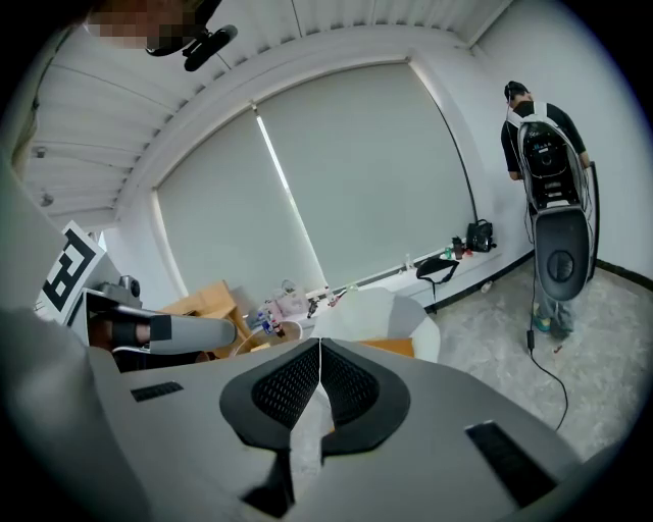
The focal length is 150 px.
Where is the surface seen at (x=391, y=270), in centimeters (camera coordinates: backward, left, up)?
(-140.6, -64.5, -8.9)

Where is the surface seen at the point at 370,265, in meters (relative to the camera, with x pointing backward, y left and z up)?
(-1.386, -0.432, -0.039)

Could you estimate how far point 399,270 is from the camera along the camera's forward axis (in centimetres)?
143.3

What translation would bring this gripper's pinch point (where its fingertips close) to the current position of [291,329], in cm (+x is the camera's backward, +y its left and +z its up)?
(-109.4, 26.5, -51.6)

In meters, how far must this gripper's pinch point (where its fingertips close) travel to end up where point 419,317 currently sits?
1.021

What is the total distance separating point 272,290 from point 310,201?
95.4cm

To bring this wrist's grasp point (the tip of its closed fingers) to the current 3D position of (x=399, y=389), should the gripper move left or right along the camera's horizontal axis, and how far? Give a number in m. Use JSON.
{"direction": "right", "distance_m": 0.038}

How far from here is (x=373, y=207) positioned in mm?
1257

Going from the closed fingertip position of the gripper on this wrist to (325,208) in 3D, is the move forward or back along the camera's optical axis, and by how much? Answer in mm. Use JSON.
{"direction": "forward", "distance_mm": 1175}

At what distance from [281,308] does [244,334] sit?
475mm

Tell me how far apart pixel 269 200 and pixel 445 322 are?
1.910m

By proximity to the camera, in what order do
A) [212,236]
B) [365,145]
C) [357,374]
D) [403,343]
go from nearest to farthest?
[357,374], [403,343], [365,145], [212,236]

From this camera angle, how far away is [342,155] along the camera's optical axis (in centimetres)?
115.9

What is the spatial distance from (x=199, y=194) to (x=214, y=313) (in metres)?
1.244

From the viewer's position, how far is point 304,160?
1.185m

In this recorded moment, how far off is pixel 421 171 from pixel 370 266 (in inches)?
39.71

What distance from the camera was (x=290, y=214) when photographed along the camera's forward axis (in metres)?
1.341

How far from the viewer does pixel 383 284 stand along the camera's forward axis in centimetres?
136.5

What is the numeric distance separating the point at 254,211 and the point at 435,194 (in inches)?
67.02

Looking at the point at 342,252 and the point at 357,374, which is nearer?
the point at 357,374

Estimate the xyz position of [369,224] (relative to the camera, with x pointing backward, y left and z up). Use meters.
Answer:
(-1.296, -0.400, 0.321)

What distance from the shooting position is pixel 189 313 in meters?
1.321

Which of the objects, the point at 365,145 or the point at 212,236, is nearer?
the point at 365,145

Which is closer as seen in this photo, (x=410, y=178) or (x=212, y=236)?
(x=410, y=178)

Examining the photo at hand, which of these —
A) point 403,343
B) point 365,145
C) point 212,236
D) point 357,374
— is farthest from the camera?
point 212,236

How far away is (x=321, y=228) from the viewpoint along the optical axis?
1.326 meters

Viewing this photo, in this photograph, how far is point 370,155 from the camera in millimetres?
1145
